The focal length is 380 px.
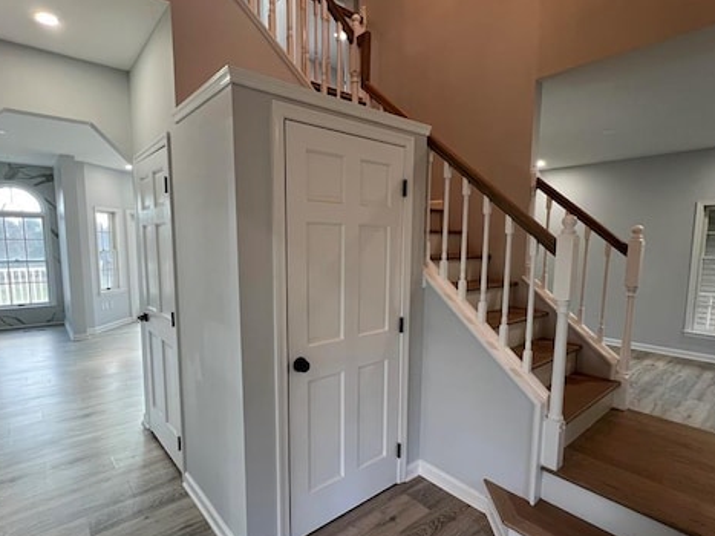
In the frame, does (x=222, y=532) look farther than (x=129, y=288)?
No

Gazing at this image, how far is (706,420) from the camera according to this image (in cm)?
297

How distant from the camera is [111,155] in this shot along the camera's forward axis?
594 centimetres

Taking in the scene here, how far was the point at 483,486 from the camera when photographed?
2089 mm

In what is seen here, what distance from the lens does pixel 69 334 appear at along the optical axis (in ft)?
21.1

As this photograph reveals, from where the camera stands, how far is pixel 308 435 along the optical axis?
74.5 inches

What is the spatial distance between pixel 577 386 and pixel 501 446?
2.90 ft

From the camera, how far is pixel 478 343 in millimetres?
2060

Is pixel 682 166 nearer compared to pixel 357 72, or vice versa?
pixel 357 72

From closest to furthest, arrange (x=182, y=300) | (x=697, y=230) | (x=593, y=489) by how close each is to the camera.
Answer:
(x=593, y=489)
(x=182, y=300)
(x=697, y=230)

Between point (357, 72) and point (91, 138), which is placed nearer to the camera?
point (357, 72)

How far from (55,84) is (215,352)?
2.40 metres

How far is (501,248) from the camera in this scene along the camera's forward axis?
301 cm

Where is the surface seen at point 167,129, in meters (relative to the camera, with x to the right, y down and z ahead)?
(-1.10, -0.80, 2.29)

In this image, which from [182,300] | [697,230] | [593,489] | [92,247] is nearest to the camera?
[593,489]

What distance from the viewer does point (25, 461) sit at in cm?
264

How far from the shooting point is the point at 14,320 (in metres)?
6.92

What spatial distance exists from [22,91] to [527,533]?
405 cm

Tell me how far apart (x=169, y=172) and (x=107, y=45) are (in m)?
1.22

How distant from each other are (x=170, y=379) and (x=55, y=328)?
627 cm

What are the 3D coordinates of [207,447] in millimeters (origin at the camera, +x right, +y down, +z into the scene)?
(-818, 995, 2044)

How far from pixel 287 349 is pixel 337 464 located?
767 mm

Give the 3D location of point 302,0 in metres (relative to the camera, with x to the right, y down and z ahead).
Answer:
(-0.40, -1.97, 2.94)
